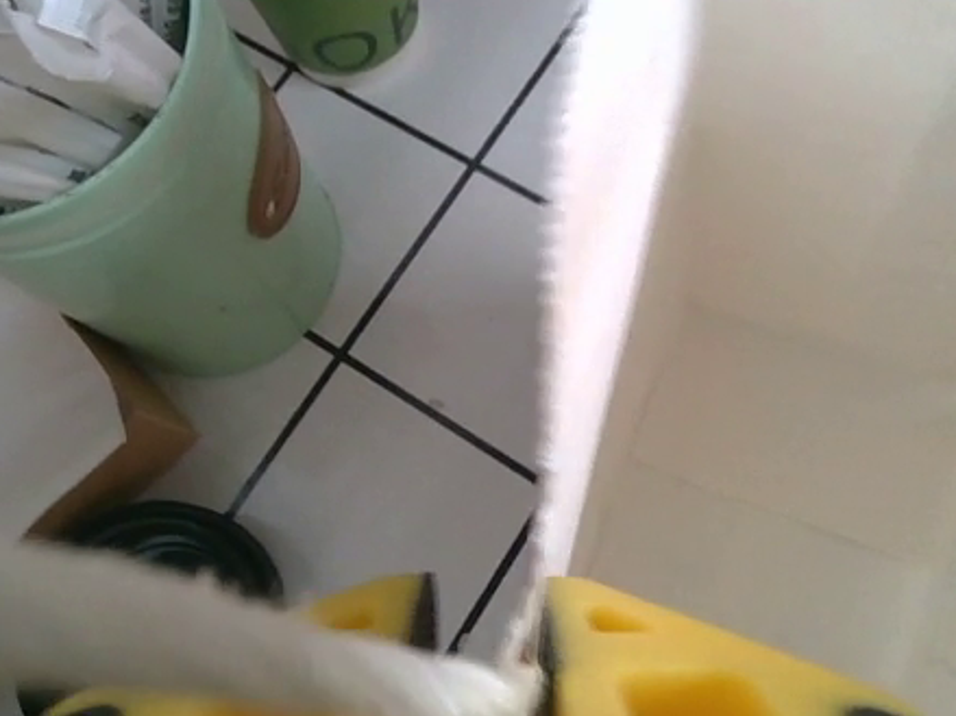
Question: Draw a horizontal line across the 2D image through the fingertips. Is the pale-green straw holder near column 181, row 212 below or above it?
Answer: above

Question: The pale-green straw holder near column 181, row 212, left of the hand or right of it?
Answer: left

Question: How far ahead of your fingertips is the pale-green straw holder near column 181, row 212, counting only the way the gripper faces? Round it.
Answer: 0.16 m

